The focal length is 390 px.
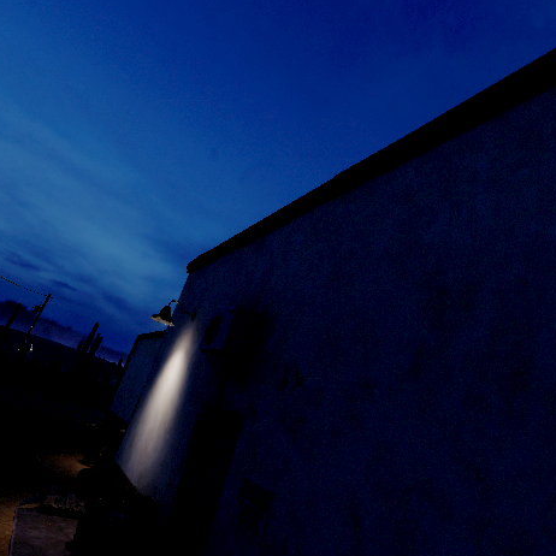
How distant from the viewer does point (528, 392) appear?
1953 millimetres

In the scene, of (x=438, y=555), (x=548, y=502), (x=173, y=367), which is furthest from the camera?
(x=173, y=367)

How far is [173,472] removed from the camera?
5212 mm

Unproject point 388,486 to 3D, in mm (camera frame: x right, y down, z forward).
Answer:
(687, 1286, 2439)

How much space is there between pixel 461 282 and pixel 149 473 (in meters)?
5.38

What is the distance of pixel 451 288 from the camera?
103 inches

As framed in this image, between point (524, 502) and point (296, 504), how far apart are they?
1.75 meters

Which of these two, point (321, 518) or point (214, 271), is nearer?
point (321, 518)

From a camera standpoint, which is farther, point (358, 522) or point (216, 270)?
point (216, 270)

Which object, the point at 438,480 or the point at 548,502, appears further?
the point at 438,480

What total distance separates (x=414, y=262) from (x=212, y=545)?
3221 mm

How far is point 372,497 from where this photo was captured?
2505 mm

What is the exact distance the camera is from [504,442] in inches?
77.3

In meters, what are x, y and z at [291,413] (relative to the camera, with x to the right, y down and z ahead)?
(0.13, 1.22, 3.58)

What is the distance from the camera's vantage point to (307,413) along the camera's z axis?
3.39 meters

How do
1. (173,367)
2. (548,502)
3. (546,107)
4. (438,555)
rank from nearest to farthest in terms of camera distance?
1. (548,502)
2. (438,555)
3. (546,107)
4. (173,367)

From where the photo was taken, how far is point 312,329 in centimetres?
385

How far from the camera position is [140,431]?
7.16 m

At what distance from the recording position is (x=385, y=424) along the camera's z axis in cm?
264

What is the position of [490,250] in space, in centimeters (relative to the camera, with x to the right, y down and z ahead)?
(140, -18, 246)

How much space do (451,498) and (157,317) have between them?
5.71 metres

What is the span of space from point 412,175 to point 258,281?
2.72 m

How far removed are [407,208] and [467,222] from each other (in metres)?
0.70
